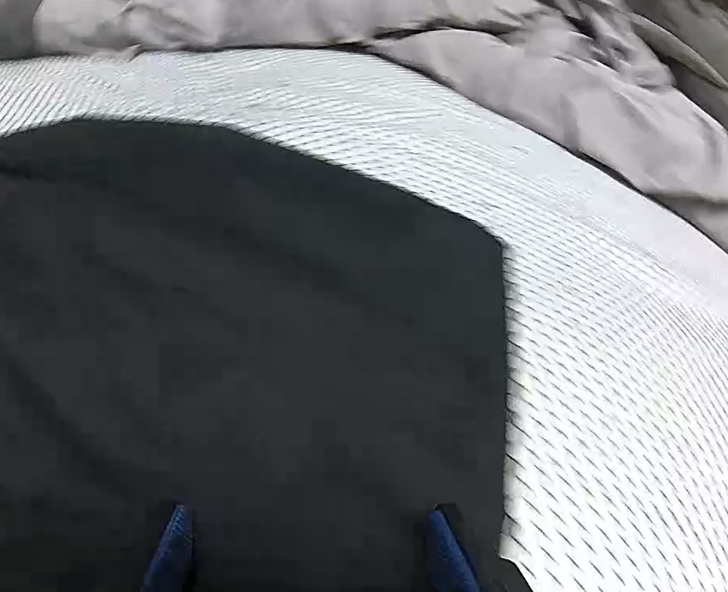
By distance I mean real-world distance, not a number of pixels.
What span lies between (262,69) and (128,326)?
1.120 feet

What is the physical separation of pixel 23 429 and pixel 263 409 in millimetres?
77

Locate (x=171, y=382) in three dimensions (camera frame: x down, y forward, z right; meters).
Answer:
(0.026, 0.146, -0.061)

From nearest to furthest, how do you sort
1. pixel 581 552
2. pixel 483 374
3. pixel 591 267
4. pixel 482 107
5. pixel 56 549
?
pixel 56 549 → pixel 581 552 → pixel 483 374 → pixel 591 267 → pixel 482 107

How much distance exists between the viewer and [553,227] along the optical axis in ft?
1.010

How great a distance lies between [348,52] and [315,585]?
54.0 cm

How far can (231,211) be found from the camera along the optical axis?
21.9cm

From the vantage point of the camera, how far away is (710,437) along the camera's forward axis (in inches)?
8.16

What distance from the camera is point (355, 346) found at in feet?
0.586

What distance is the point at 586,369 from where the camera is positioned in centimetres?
21.3

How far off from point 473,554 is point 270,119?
304mm

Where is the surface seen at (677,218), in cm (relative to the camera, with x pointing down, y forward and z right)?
(-9.7, 43.8, 33.0)

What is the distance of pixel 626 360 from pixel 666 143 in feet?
1.120

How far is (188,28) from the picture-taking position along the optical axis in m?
0.453

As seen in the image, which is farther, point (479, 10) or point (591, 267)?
point (479, 10)

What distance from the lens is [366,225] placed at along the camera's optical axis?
23.9 centimetres

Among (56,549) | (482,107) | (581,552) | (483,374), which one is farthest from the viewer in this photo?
(482,107)

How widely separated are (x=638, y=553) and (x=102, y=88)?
468 millimetres

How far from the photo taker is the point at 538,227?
11.79 inches

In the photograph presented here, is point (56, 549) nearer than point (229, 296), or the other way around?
point (56, 549)

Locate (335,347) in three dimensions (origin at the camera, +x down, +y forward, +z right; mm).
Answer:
(19, 175, -10)

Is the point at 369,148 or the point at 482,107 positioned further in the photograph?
the point at 482,107

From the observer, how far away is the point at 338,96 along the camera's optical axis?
381 mm
